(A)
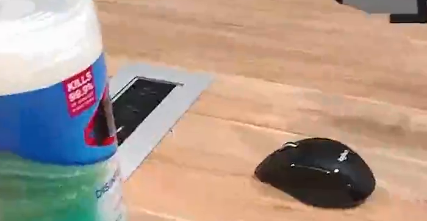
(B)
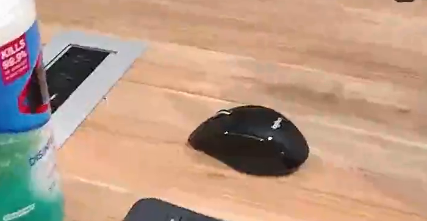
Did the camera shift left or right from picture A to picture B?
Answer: right
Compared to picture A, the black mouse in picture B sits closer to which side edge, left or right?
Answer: left
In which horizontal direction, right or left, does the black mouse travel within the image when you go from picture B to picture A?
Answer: right
